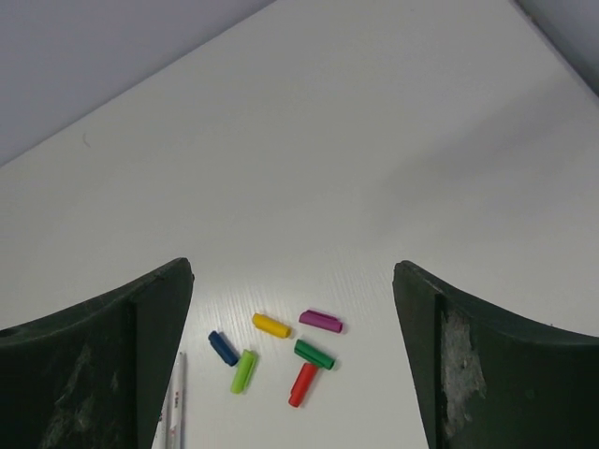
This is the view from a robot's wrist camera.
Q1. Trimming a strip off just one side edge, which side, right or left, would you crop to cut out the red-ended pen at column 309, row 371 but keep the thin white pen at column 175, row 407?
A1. right

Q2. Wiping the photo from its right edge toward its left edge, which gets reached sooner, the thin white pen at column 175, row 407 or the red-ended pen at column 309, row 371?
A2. the red-ended pen

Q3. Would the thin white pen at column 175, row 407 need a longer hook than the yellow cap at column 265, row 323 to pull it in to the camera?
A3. no

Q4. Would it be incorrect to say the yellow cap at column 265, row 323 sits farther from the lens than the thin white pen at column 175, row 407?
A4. no

